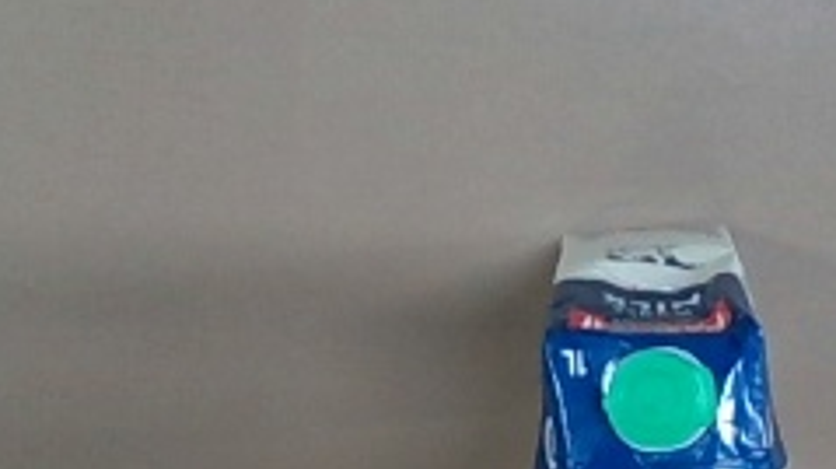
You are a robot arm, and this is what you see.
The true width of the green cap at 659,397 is 0.034 m.
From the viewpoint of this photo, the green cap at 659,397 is 0.418 m away.
